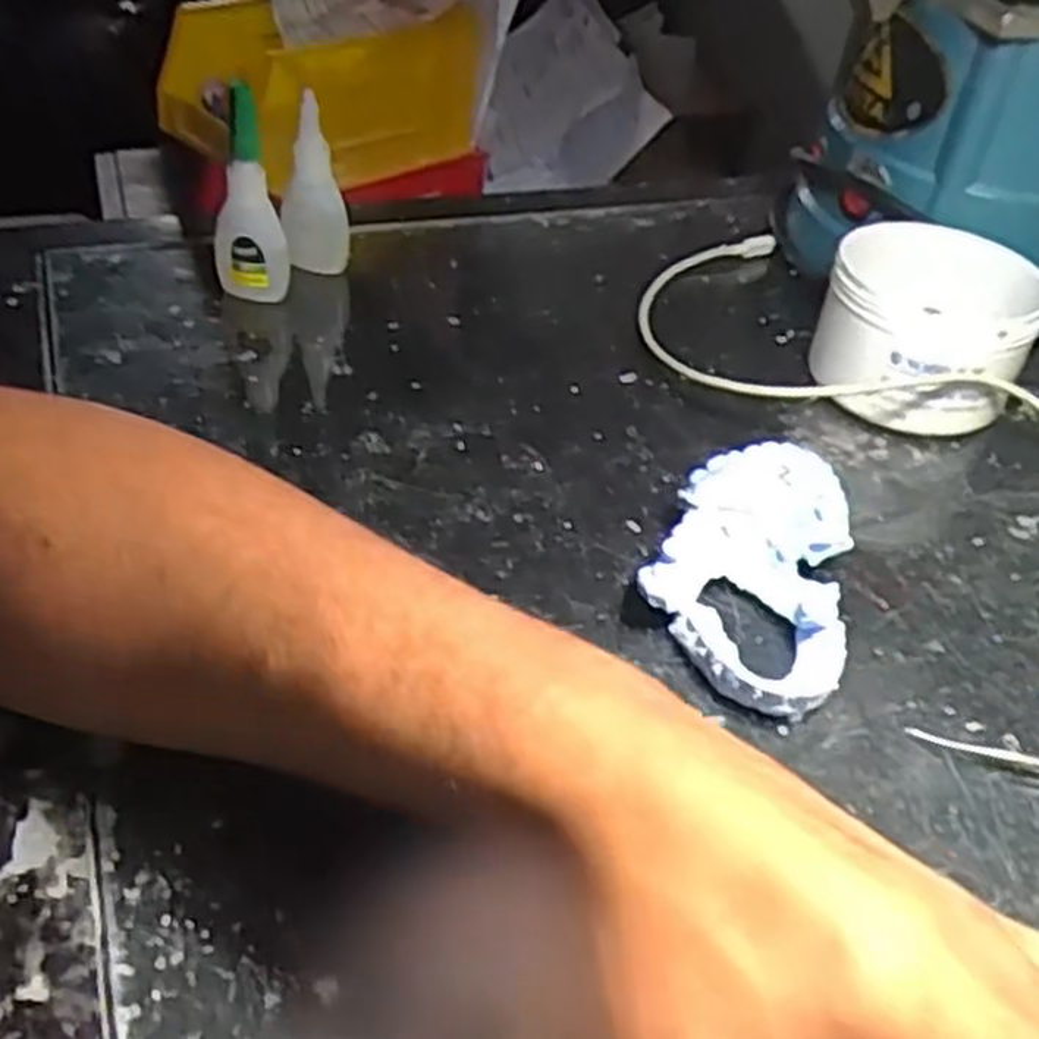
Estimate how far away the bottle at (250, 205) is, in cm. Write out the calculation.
Endpoints: (233, 81), (270, 304)
Physical size ≈ 10.5 cm
Size in pixels = √((270 − 233)² + (304 − 81)²) = 226 px
Focal length ≈ 1090 px
Distance from the camera = focal length × physical size / size in pixels = 1090 × 10.5 / 226 = 50.6 cm
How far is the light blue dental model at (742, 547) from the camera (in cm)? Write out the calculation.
Endpoints: (762, 441), (762, 714)
Physical size ≈ 9.9 cm
Size in pixels = 714 − 441 = 273 px
Distance from the camera = focal length × physical size / size in pixels = 1090 × 9.9 / 273 = 39.5 cm
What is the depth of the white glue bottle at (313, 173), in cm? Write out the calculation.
Endpoints: (302, 93), (345, 269)
Physical size ≈ 9.0 cm
Size in pixels = √((345 − 302)² + (269 − 93)²) = 181 px
Distance from the camera = focal length × physical size / size in pixels = 1090 × 9.0 / 181 = 54.2 cm
